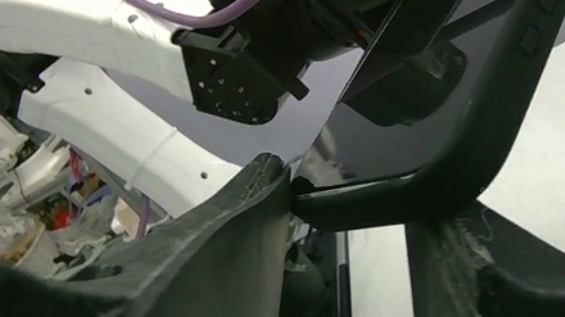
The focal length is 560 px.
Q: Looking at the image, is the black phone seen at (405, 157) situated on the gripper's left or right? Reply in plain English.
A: Compared with the jaws, the black phone seen at (405, 157) is off to the right.
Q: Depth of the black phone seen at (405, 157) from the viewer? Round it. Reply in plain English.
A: The z-distance from the camera to the black phone seen at (405, 157) is 0.11 meters.
